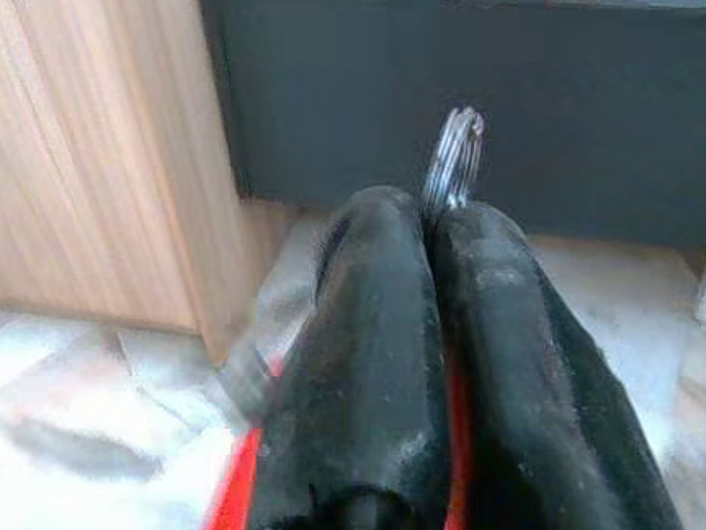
### I'd like the distance from the camera to the surface at (123,442).
It's 968 mm away.

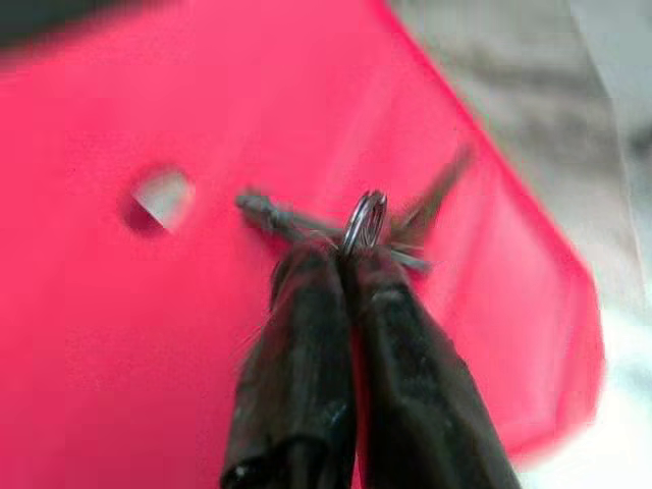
### I'd like the distance from the camera to the keys at (362,225).
It's 103 mm away.

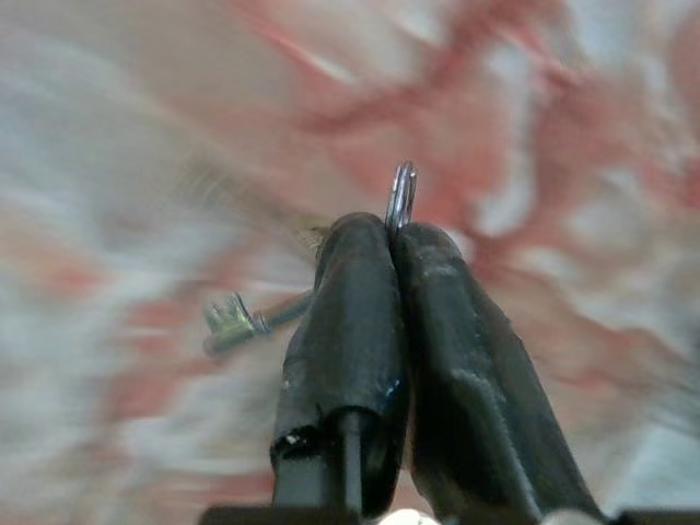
### I'd like the distance from the camera to the surface at (365,240).
It's 78 mm away.

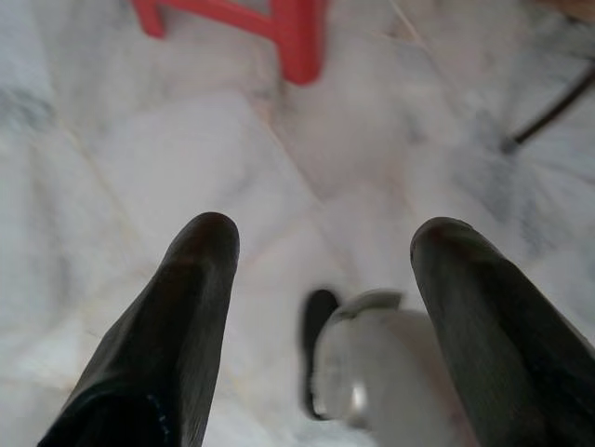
### I'd like the distance from the camera to the surface at (284,197).
It's 641 mm away.

